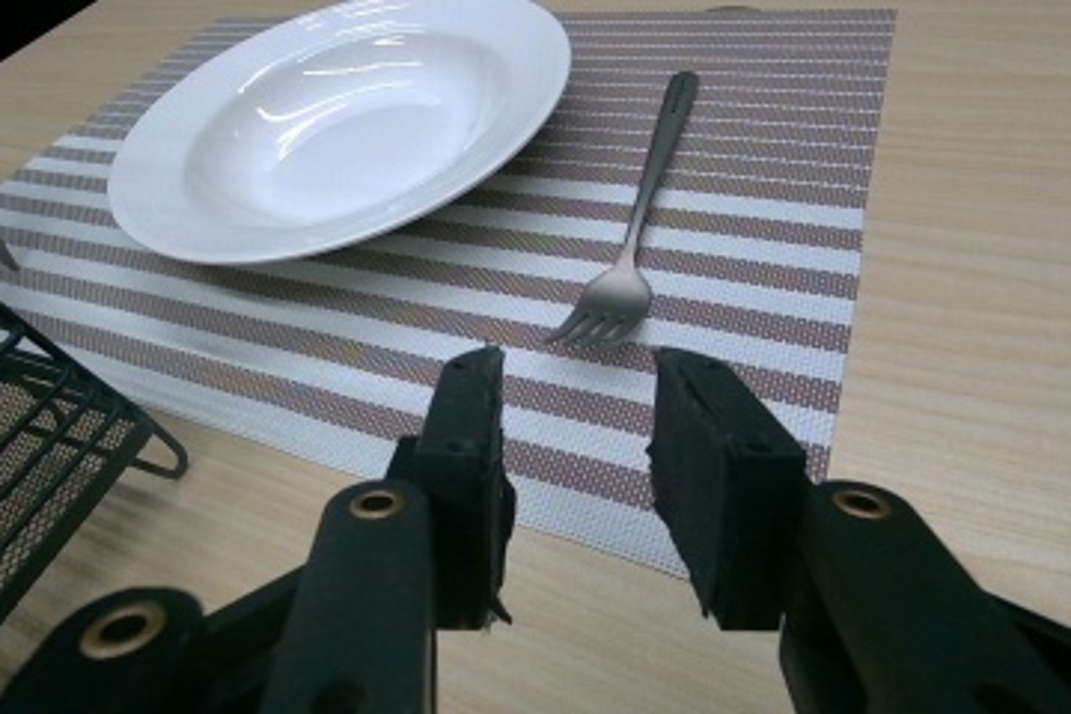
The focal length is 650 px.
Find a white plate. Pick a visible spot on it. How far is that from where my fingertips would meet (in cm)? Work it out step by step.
Where the fingertips would meet: at (573, 394), depth ≈ 11.2 cm
White plate: at (358, 111), depth ≈ 33.2 cm
Ahead = object depth - fingertip depth = 33.2 - 11.2 = 22.0 cm
Right of the fingertips ≈ -9.3 cm
Down from the fingertips ≈ -13.3 cm
Distance = √(ahead² + right² + down²) = √(22.0² + (-9.3)² + (-13.3)²) = 27.3 cm
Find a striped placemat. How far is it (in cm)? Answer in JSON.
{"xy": [293, 349], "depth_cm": 24.3}
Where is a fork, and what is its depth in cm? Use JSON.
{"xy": [614, 304], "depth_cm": 22.3}
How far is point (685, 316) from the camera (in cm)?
21.7
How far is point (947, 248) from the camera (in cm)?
21.5
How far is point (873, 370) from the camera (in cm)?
19.1
